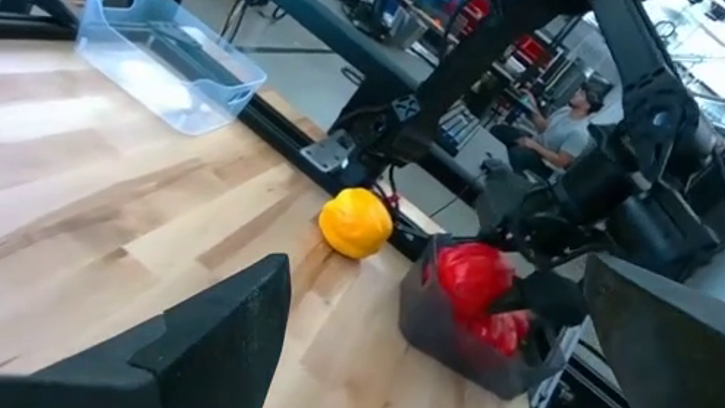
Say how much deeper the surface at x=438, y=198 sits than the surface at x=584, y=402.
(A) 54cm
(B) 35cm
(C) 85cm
(B) 35cm
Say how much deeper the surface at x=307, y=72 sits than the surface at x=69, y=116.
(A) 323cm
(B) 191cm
(A) 323cm
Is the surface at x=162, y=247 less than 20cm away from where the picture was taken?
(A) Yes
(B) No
(B) No
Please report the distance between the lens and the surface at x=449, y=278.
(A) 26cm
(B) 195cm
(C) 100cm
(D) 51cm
(D) 51cm
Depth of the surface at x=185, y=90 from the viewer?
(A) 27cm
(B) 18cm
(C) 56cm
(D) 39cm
(C) 56cm
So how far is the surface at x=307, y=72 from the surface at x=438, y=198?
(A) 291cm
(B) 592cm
(A) 291cm
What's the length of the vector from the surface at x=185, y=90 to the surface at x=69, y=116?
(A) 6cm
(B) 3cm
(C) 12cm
(C) 12cm
